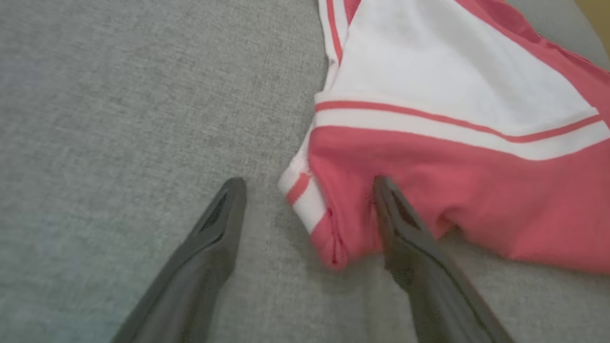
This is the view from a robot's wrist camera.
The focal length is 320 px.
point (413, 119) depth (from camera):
11.0 cm
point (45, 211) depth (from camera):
7.9 cm
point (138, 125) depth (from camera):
9.7 cm
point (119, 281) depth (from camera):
7.9 cm
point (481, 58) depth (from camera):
15.1 cm
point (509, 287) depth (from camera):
12.1 cm
